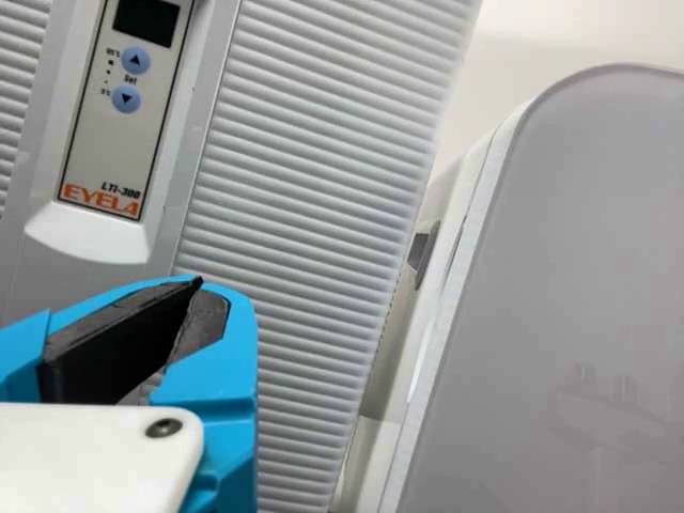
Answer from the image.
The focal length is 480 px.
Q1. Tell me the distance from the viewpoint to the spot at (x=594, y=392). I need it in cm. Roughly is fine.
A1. Roughly 22cm

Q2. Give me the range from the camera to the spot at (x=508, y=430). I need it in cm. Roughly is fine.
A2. Roughly 21cm

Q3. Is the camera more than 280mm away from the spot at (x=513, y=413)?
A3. No

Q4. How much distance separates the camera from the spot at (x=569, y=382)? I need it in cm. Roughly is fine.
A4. Roughly 21cm

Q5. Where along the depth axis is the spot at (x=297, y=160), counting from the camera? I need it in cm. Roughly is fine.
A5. Roughly 24cm

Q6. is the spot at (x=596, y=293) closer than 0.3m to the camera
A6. Yes

